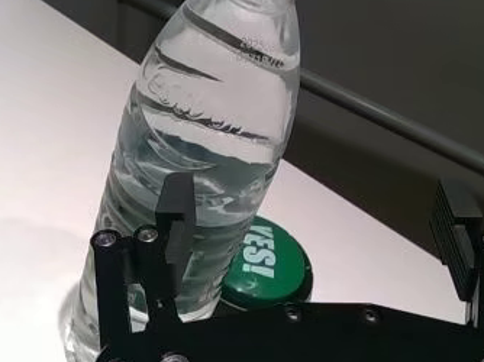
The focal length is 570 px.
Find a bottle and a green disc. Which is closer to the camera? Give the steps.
Bottle: at (193, 152), depth: about 18.3 cm
Green disc: at (261, 275), depth: about 31.1 cm
Depths: 18.3 < 31.1
Closer: bottle
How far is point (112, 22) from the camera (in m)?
0.784
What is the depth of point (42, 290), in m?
0.300
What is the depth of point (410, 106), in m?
0.913
